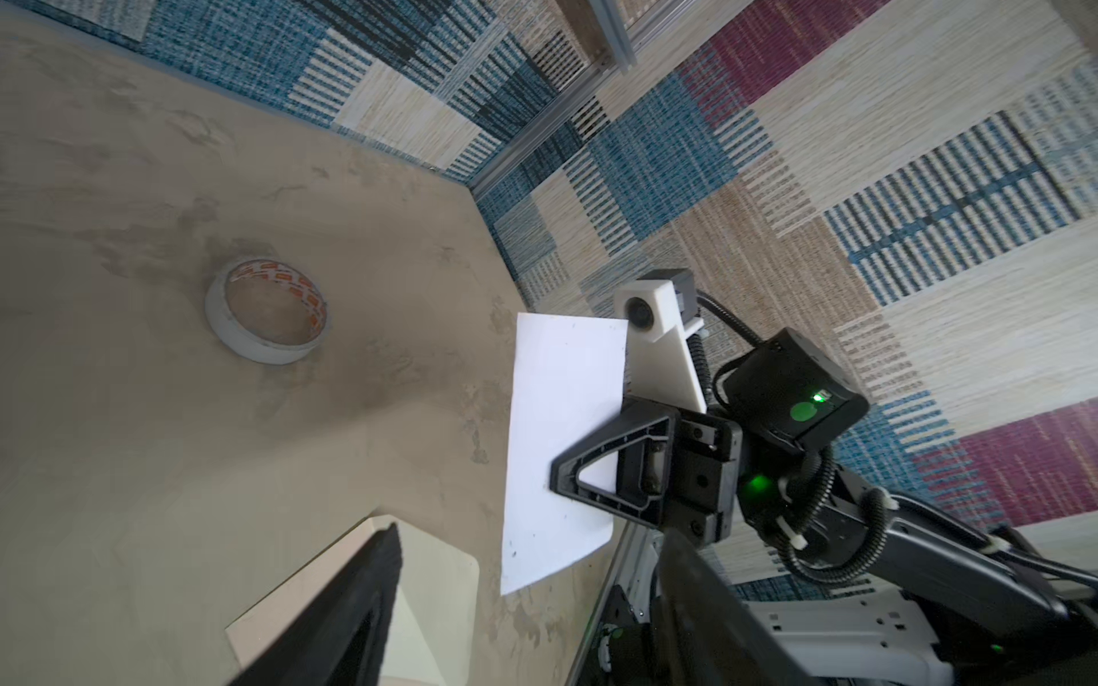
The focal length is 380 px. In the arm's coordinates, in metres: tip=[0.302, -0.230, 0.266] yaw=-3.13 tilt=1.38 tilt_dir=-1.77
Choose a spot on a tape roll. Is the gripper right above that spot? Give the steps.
Tape roll: at (246, 344)
Spot straight below the gripper: (171, 682)
Error right in the image ≈ -0.063 m (measured parallel to the ground, though from here the point appears right of the landing spot)
Error up in the image ≈ 0.186 m
Image right, in the arm's axes = (cos(yaw), sin(yaw)) = (cos(-3.13), sin(-3.13)) = (-1.000, -0.012)
Image up, in the arm's axes = (-sin(yaw), cos(yaw)) = (0.012, -1.000)
Move = error right * image right + error up * image up = -0.063 * (-1.000, -0.012) + 0.186 * (0.012, -1.000) = (0.065, -0.185) m
New position = tip + move = (0.302, -0.230) + (0.065, -0.185) = (0.367, -0.415) m
Length of the move = sqrt(0.065^2 + (-0.185)^2) = 0.196 m
Lined up (within 0.02 m)? 0.196 >= 0.02, so no
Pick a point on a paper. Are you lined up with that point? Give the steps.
Paper: at (569, 351)
Spot straight below the gripper: (171, 682)
Error right in the image ≈ 0.049 m
Error up in the image ≈ 0.108 m
Image right, in the arm's axes = (cos(yaw), sin(yaw)) = (cos(-3.13), sin(-3.13)) = (-1.000, -0.012)
Image up, in the arm's axes = (-sin(yaw), cos(yaw)) = (0.012, -1.000)
Move = error right * image right + error up * image up = 0.049 * (-1.000, -0.012) + 0.108 * (0.012, -1.000) = (-0.048, -0.109) m
New position = tip + move = (0.302, -0.230) + (-0.048, -0.109) = (0.254, -0.339) m
Length of the move = sqrt((-0.048)^2 + (-0.109)^2) = 0.119 m
Lined up (within 0.02 m)? 0.119 >= 0.02, so no
